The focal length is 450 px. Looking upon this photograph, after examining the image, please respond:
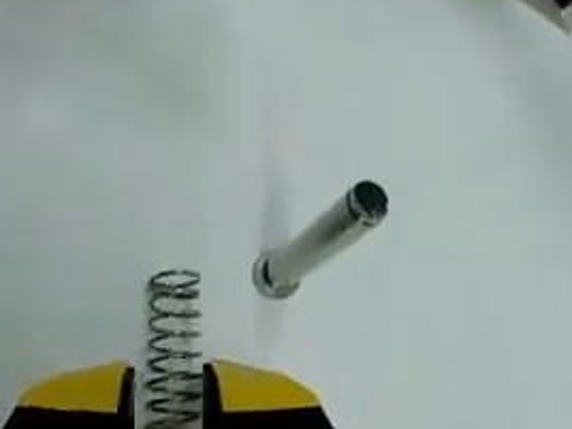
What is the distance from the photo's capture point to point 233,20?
21.0cm

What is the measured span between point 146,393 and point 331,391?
0.062m

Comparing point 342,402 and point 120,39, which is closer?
point 342,402

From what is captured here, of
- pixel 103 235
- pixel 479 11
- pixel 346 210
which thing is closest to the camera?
pixel 346 210

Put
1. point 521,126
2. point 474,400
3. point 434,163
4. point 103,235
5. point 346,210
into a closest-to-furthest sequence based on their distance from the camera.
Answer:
point 346,210 < point 103,235 < point 474,400 < point 434,163 < point 521,126

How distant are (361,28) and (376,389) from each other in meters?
0.202

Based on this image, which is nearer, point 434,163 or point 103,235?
point 103,235

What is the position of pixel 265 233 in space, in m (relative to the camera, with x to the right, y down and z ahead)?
(-0.007, 0.007, 0.160)

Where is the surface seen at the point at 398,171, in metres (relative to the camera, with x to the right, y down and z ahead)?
(0.053, -0.019, 0.208)

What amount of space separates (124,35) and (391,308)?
158 millimetres

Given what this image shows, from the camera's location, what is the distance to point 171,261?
14.0 centimetres

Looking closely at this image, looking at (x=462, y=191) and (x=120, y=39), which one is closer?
(x=120, y=39)

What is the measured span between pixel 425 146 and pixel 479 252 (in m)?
0.061

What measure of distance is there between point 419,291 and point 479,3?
0.353 meters

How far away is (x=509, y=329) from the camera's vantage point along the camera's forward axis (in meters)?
0.199

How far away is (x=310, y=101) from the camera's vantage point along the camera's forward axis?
0.204 meters

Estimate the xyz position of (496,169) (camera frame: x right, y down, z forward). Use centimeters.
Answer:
(12.9, -2.3, 25.2)

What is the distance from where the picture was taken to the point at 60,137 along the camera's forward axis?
0.461 ft

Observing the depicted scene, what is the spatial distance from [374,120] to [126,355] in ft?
0.516

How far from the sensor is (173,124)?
0.164 meters

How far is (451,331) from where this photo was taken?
18.0 centimetres

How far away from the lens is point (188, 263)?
14.2 cm

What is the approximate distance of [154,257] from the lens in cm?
13.8
